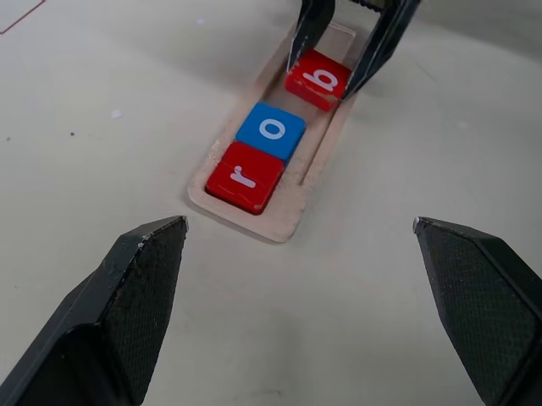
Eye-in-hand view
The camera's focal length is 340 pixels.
Can the hand, opened 5.6 centimeters, get around the blue block?
yes

